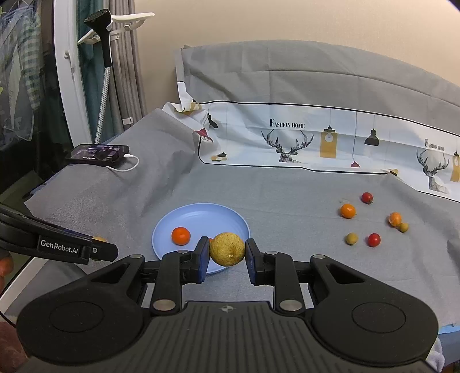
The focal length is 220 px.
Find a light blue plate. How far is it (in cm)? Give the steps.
Position in the image: (203, 219)
Edges: (152, 236), (242, 218)
Size in pixels = √((242 - 152)² + (236 - 218)²) = 92 px
True size ≈ 19.6 cm
Depth = focal length · true size / size in pixels = 220 · 19.6 / 92 = 46.9 cm
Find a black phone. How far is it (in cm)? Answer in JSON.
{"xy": [99, 154], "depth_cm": 41.7}
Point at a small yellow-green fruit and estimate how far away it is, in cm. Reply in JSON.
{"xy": [352, 237], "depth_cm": 40.3}
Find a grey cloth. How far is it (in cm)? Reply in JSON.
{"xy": [289, 207], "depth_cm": 52.3}
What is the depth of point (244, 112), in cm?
73.8
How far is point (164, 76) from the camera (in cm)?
96.5
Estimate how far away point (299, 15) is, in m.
0.623
